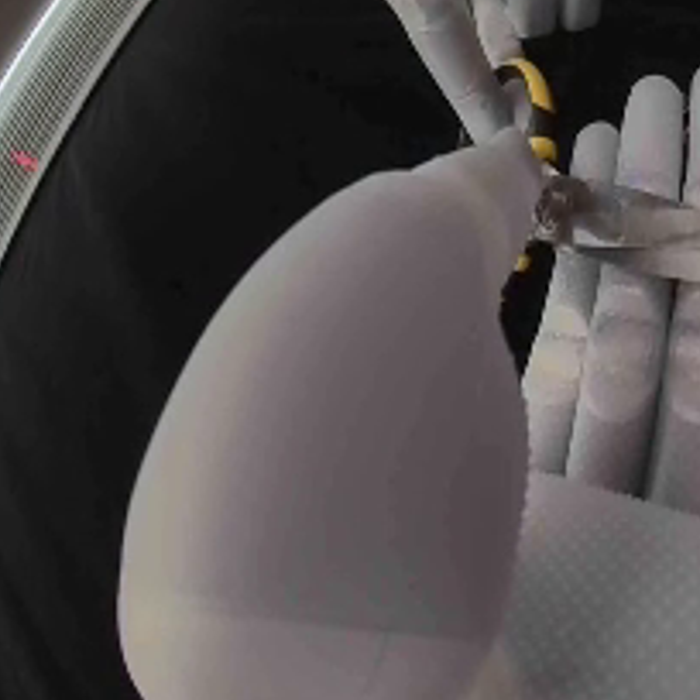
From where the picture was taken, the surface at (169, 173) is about 0.893 meters away.
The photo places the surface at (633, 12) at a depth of 0.543 meters.
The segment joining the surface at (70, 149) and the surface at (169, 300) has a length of 0.613 meters.
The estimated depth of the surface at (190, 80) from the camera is 0.960 meters.
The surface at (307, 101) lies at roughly 0.792 meters from the camera.
